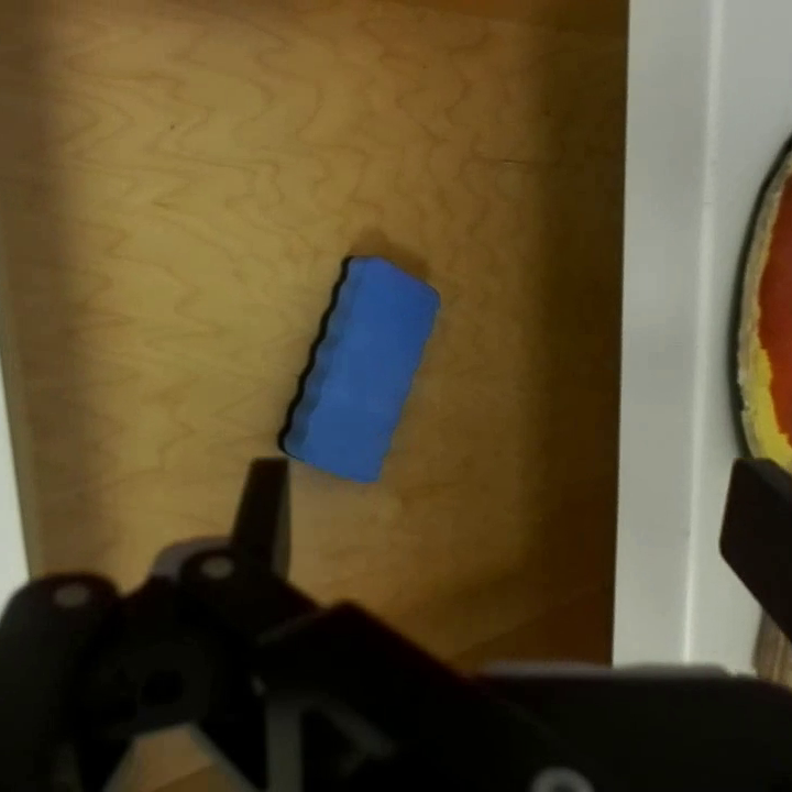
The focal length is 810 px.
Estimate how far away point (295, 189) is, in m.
0.388
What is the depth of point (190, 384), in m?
0.371
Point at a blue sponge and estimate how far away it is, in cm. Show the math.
Location: (345, 410)
Opposite edges: (324, 469), (399, 269)
Size in pixels = sqrt((399 - 324)**2 + (469 - 269)**2) = 214 px
Actual size ~ 10.6 cm
Depth = focal length * actual size / size in pixels = 810 * 10.6 / 214 = 40.1 cm
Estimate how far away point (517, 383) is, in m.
0.498
